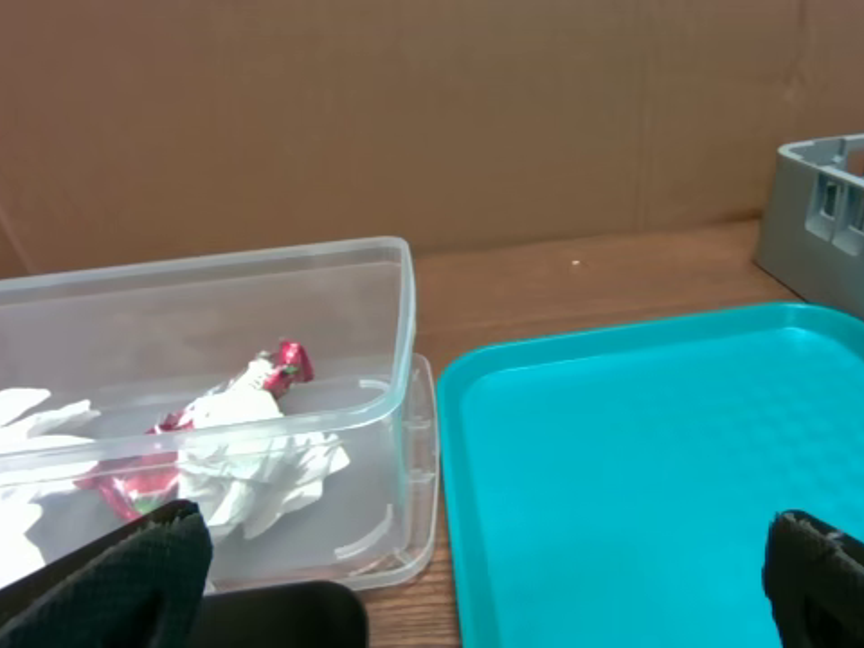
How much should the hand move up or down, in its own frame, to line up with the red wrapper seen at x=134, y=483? Down 100 mm.
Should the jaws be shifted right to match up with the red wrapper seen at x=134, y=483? No.
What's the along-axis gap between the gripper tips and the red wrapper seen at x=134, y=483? Roughly 125 mm.
